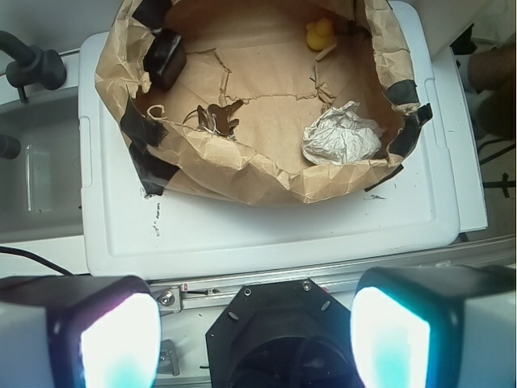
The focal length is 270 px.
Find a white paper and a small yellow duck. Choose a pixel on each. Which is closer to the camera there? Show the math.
White paper: at (341, 136), depth ≈ 25.0 cm
Small yellow duck: at (321, 34), depth ≈ 28.3 cm
Depths: 25.0 < 28.3
Answer: white paper
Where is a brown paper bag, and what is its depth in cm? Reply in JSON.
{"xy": [235, 166], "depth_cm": 18.3}
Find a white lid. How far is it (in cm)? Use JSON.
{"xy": [266, 234], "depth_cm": 29.0}
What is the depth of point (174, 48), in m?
0.264
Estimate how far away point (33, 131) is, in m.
0.316
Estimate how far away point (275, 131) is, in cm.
29.8
